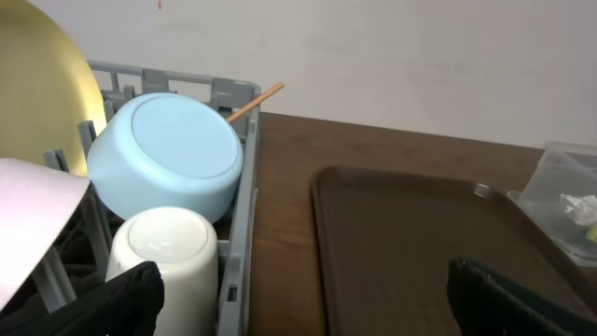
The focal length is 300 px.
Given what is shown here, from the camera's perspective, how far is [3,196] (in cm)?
16.3

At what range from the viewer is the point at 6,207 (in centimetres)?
16.0

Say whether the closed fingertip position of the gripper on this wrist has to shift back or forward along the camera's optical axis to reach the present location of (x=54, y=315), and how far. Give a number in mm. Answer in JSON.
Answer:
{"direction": "back", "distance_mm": 37}

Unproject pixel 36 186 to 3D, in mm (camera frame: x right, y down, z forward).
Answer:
(-155, 10, 176)

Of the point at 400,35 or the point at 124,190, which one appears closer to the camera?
the point at 124,190

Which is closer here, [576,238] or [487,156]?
[576,238]

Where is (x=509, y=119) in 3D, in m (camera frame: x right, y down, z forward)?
(0.439, -0.103, 0.632)

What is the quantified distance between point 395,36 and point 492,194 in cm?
31.0

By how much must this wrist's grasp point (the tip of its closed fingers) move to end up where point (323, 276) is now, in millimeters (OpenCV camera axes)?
(22, 71, 198)

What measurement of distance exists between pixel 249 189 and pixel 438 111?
1.696ft

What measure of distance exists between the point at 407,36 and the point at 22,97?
0.546 meters

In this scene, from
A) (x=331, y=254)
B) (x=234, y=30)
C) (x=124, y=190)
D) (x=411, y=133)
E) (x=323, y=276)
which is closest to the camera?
(x=124, y=190)

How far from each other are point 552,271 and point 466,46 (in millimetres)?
397

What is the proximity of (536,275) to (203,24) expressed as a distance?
1.951 feet

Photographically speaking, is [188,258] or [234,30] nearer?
[188,258]

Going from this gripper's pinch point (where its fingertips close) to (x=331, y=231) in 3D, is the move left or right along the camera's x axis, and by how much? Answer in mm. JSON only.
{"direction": "right", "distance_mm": 36}

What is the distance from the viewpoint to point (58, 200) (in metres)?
0.175

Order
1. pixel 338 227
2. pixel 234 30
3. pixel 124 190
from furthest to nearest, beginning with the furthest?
pixel 234 30 → pixel 338 227 → pixel 124 190

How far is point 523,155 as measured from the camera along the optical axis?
0.632 m

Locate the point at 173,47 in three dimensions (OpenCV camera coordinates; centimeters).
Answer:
(-22.5, -21.5, 53.2)

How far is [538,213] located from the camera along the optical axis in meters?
0.425

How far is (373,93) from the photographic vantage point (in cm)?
59.2

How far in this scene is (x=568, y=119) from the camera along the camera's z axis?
0.635 m

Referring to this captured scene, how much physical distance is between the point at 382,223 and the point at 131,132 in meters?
0.290

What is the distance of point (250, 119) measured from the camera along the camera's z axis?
335 millimetres

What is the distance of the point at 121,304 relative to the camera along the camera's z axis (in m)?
0.074

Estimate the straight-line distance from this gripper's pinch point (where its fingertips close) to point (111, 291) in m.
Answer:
0.050
